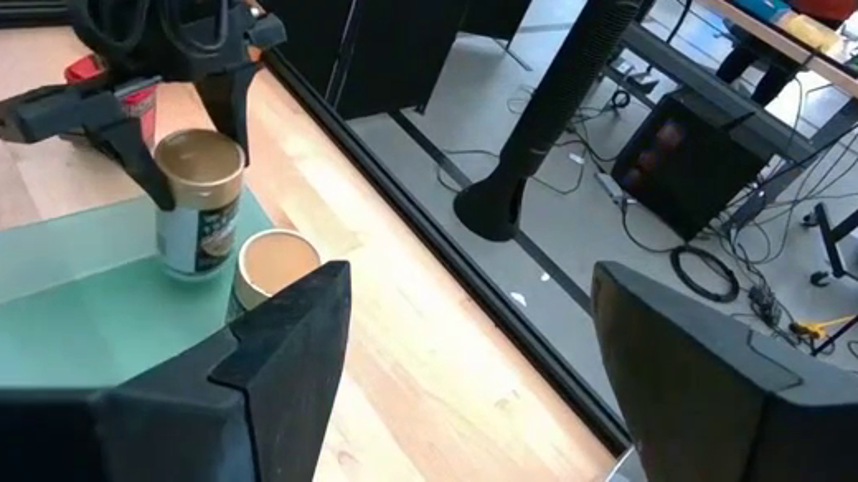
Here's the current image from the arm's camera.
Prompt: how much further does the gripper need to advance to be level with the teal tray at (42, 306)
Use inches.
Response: Roughly 9.3 inches.

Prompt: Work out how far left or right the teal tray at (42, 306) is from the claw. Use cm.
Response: My estimate is 28.9 centimetres to the left.

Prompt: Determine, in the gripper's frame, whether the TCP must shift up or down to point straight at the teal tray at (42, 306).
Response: The gripper should go down.

